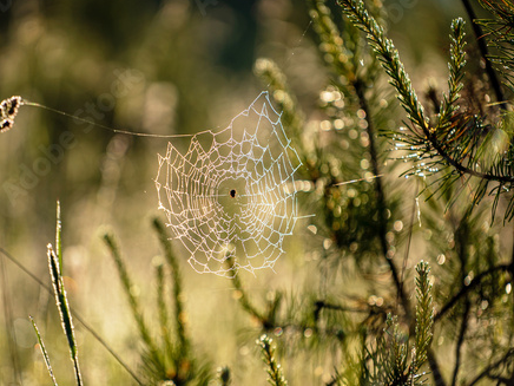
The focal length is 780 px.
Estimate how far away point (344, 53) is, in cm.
101.0
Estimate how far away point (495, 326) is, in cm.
101.5
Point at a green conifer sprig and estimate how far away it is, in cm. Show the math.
Pixel: (454, 72)
Opposite edges: (446, 125), (461, 18)
Span in pixels = √((461 − 446)² + (125 − 18)²) = 108 px
Physical span ≈ 11.5 cm
Depth = focal length × physical span ÷ span in pixels = 780 × 11.5 ÷ 108 = 83.1 cm
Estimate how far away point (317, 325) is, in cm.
104.5
